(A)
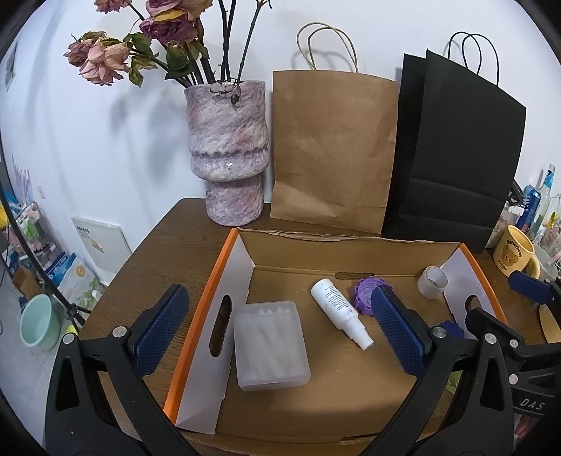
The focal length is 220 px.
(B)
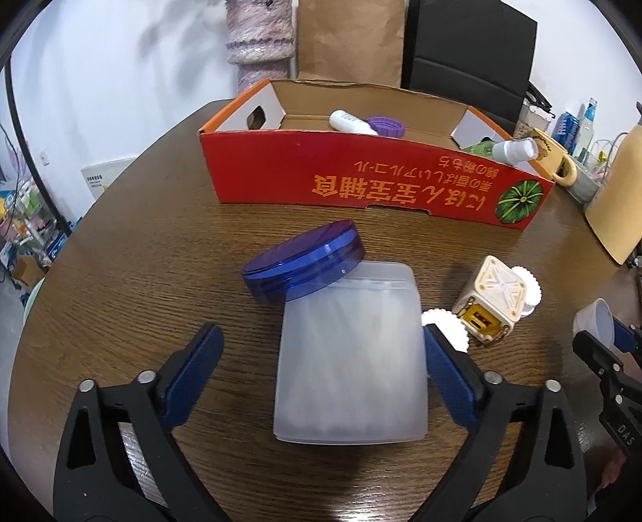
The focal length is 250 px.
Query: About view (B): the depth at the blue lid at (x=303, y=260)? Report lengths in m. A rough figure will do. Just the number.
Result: 0.10
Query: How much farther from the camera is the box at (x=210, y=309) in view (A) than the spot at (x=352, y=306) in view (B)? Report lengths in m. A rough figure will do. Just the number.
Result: 0.07
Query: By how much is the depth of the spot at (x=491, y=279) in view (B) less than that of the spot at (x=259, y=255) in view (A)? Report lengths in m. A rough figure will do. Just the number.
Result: 0.16
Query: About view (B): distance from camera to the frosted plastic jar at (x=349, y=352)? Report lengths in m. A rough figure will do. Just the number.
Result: 0.09
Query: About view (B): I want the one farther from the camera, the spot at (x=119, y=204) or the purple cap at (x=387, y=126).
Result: purple cap at (x=387, y=126)
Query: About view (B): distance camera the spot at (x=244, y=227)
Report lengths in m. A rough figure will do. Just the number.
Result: 0.19
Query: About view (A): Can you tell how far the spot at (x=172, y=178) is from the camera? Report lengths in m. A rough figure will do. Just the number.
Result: 0.46
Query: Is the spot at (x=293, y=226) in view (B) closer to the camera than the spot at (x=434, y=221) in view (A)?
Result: yes
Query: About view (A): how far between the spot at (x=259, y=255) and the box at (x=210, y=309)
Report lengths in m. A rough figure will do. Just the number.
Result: 0.12
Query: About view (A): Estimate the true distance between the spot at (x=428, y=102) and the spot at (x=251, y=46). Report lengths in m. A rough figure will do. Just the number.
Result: 0.30
